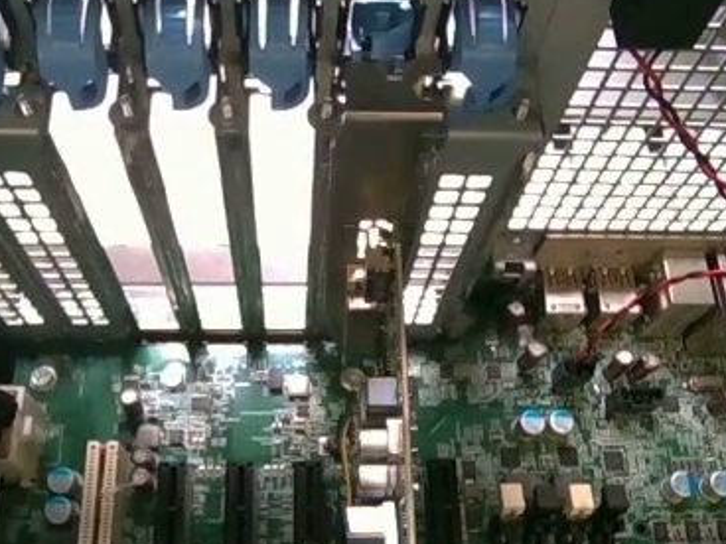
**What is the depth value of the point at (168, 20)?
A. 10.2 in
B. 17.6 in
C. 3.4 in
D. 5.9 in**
D. 5.9 in

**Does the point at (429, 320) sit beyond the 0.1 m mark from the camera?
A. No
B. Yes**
B. Yes

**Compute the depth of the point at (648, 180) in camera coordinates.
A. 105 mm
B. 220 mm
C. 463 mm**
B. 220 mm

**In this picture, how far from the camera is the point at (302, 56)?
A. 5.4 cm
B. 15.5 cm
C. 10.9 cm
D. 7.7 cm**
B. 15.5 cm

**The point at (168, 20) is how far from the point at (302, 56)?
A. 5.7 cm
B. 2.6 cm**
B. 2.6 cm

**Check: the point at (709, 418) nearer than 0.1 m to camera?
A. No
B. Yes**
A. No

